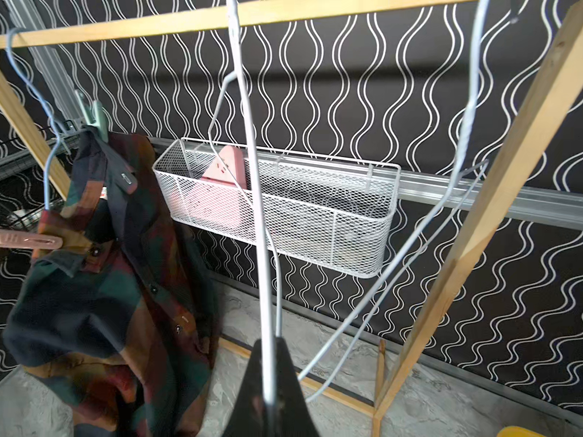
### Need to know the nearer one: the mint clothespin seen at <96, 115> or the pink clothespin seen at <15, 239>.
Closer: the pink clothespin

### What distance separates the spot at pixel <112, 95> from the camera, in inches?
20.7 in, roughly.

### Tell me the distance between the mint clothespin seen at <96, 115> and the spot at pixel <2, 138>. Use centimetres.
I get 36.0 cm.

